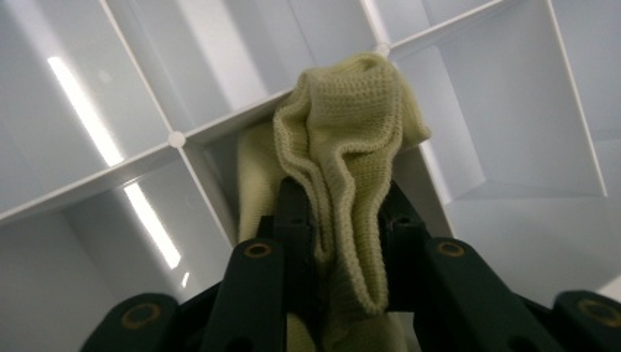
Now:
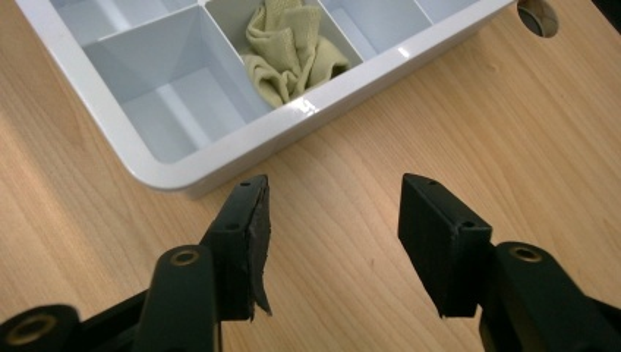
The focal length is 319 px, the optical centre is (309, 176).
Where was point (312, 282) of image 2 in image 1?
out of view
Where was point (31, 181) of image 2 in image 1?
out of view
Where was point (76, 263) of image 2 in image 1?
out of view
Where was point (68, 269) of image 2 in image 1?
out of view
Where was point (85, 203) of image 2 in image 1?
out of view
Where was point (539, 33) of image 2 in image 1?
out of view
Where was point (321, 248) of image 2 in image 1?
out of view
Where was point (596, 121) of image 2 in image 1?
out of view
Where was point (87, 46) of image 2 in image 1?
out of view
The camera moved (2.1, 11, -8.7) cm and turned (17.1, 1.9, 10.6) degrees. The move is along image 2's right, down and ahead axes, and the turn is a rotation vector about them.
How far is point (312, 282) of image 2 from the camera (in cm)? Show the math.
In image 1: out of view, so can't triangulate
Estimated depth ≈ 19.4 cm
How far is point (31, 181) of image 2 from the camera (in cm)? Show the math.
In image 1: out of view, so can't triangulate
Estimated depth ≈ 17.1 cm
